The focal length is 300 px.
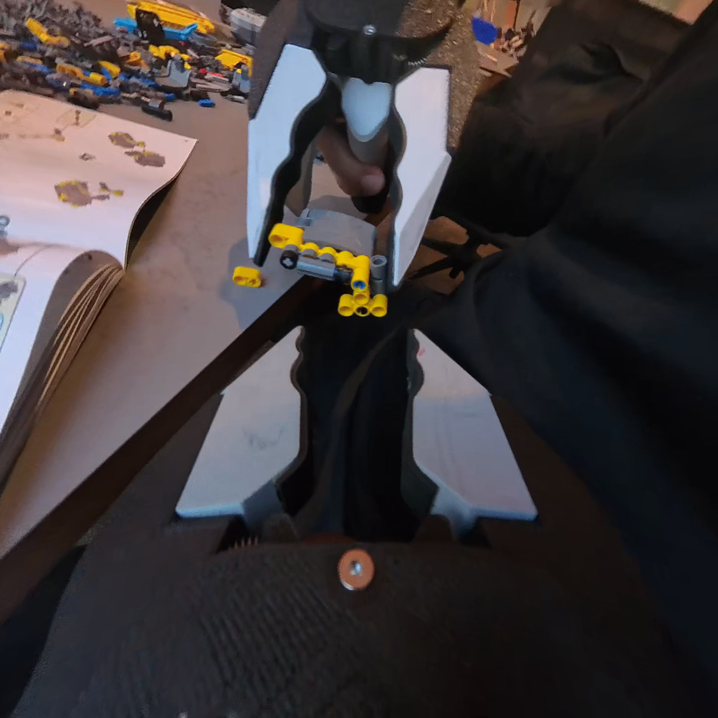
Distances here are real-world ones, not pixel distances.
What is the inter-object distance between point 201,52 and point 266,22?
0.394m

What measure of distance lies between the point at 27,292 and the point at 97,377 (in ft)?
0.122

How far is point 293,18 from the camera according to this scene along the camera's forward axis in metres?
0.141

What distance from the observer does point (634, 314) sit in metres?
0.116

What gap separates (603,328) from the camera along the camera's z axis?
123mm

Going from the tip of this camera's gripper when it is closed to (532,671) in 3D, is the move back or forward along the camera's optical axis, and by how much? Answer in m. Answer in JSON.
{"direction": "back", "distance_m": 0.112}

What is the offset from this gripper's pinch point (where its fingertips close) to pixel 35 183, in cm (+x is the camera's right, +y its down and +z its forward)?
(-17.0, -7.7, 0.6)

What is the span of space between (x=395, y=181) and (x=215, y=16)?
2.479 feet

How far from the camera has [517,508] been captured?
0.063 m

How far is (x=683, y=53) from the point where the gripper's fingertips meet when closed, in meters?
0.220

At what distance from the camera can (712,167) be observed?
109mm

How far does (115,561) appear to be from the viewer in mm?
54

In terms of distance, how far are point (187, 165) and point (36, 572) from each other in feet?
0.867

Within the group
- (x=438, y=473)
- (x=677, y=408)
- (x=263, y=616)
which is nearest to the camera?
(x=263, y=616)

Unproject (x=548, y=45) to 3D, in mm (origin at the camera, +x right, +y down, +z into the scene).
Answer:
(607, -1008, 967)

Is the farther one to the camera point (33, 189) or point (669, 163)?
point (33, 189)

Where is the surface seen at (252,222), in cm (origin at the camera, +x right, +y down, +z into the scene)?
(-4.9, -6.3, 13.8)

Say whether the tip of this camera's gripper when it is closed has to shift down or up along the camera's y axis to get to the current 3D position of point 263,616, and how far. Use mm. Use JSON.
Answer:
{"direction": "down", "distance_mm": 53}

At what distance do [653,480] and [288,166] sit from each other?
0.601ft

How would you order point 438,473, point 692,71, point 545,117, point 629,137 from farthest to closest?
point 545,117 → point 629,137 → point 692,71 → point 438,473

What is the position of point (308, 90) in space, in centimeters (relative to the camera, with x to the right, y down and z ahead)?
(-2.3, -12.3, 13.8)

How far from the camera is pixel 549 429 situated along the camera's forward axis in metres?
0.123

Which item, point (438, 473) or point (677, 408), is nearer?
point (438, 473)

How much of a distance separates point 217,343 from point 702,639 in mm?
198

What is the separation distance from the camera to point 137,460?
0.413 ft

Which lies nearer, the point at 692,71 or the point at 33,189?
the point at 692,71

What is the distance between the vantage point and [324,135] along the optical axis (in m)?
0.188
